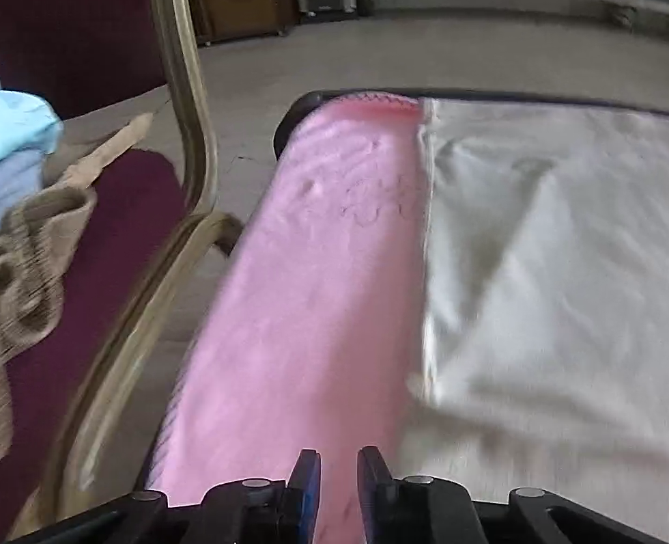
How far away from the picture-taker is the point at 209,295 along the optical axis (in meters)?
0.34

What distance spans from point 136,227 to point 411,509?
267 millimetres

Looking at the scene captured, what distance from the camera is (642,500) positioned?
0.18 meters

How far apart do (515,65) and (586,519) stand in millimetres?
1726

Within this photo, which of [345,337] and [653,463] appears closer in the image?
[653,463]

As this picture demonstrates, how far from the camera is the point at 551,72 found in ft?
4.85

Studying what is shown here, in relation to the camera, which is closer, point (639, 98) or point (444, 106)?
point (444, 106)

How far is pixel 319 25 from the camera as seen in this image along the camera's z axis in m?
2.08

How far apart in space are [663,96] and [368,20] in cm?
126.1

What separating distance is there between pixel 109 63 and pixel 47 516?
1.194 ft

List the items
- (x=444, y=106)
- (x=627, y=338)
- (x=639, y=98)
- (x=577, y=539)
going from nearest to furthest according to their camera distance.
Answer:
(x=577, y=539), (x=627, y=338), (x=444, y=106), (x=639, y=98)

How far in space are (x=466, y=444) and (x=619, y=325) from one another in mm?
119

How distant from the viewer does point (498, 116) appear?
433 millimetres

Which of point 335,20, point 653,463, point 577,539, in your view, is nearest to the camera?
point 577,539

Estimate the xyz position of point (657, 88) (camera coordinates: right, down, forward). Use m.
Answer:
(1.065, -0.652, 1.379)

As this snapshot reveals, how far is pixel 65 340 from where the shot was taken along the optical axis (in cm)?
22.8

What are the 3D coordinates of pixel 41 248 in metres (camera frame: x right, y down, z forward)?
(-0.140, -0.015, 0.216)

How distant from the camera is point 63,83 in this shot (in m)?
0.41

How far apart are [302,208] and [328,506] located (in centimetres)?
22.4

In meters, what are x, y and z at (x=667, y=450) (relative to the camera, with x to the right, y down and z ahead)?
(0.159, 0.079, 0.192)

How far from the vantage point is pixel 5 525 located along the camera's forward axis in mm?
177

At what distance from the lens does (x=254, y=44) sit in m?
2.01

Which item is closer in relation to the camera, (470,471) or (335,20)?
(470,471)
